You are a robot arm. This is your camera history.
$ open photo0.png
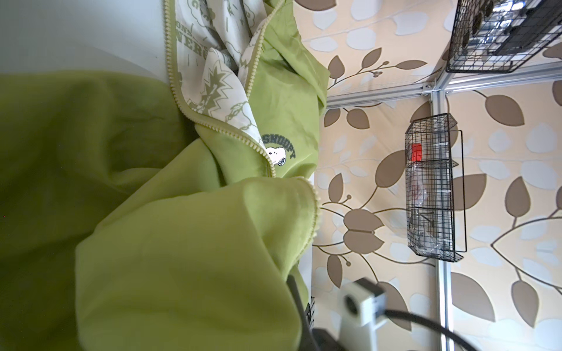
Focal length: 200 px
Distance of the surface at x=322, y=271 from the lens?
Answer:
772 millimeters
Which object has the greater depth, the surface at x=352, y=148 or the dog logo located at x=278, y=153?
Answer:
the surface at x=352, y=148
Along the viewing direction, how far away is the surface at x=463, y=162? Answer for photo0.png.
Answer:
613 millimeters
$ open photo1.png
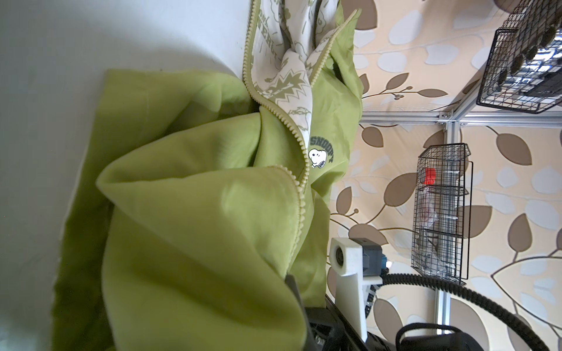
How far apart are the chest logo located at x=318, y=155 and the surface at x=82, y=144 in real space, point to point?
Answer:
247 millimeters
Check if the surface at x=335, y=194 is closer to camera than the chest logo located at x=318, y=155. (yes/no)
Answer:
no
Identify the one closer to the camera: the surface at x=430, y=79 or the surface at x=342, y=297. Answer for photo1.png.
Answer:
the surface at x=342, y=297
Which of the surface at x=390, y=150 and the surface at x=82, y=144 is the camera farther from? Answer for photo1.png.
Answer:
the surface at x=390, y=150
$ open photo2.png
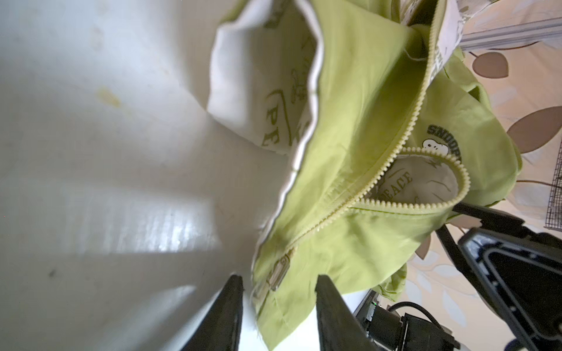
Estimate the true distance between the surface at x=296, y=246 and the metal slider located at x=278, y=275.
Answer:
17 millimeters
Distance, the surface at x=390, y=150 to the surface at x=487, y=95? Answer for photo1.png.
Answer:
435 millimeters
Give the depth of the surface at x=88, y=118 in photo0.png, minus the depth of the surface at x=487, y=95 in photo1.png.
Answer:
-223 millimeters
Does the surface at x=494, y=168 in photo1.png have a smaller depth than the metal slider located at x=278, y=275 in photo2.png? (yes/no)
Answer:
no
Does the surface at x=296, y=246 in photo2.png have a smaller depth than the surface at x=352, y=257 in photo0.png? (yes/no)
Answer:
yes
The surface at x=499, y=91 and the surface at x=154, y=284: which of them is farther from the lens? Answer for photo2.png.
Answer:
the surface at x=499, y=91
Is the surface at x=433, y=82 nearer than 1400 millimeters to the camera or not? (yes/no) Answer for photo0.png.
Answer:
yes
